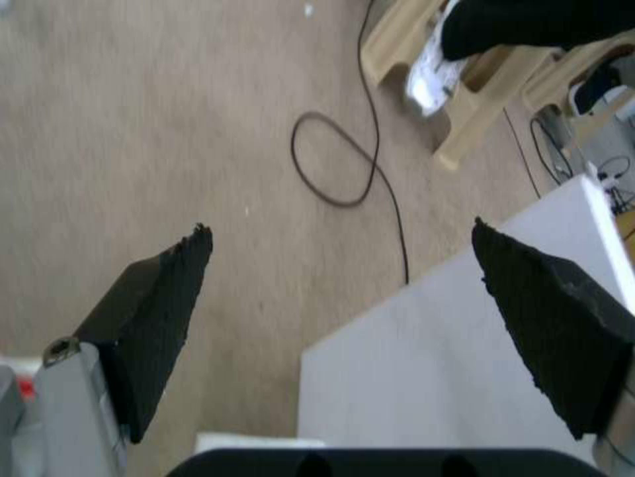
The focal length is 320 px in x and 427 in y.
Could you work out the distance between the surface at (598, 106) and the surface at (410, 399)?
The direct distance between the surface at (598, 106) and the surface at (410, 399) works out to 166.2 cm.
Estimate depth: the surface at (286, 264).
The scene depth at the surface at (286, 264) is 57.0 cm.
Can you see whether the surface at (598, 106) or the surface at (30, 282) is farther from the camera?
Between the surface at (598, 106) and the surface at (30, 282), the one lying at greater depth is the surface at (598, 106).
